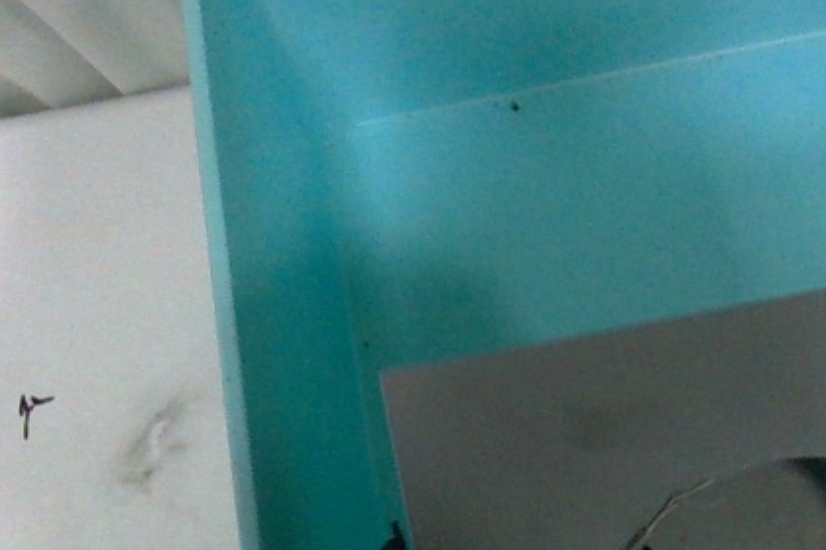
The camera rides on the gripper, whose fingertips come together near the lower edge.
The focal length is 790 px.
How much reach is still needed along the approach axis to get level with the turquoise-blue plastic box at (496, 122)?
Around 0.191 m forward.
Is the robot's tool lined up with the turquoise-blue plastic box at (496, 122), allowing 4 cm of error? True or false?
True.
